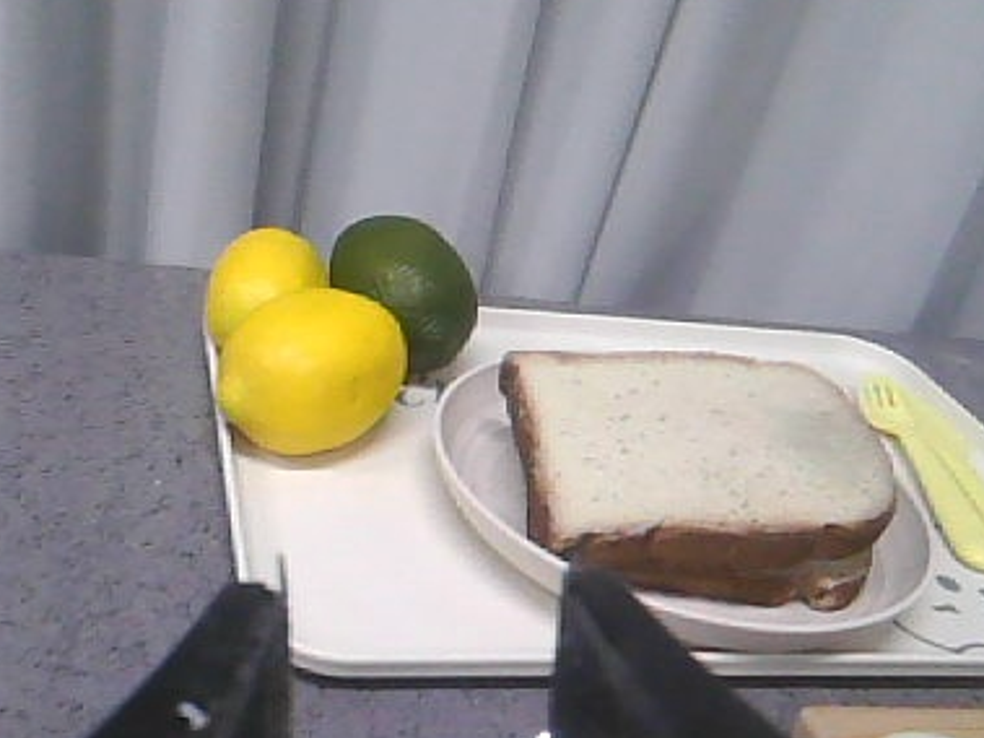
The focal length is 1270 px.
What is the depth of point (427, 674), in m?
0.401
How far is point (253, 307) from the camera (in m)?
0.527
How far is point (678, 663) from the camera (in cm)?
9.8
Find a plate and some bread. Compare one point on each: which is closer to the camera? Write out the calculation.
Plate: pixel (471, 417), depth ≈ 54.3 cm
Bread: pixel (717, 476), depth ≈ 45.7 cm
Depths: 45.7 < 54.3
Closer to the camera: bread
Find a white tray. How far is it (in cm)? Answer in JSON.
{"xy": [401, 593], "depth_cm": 44.2}
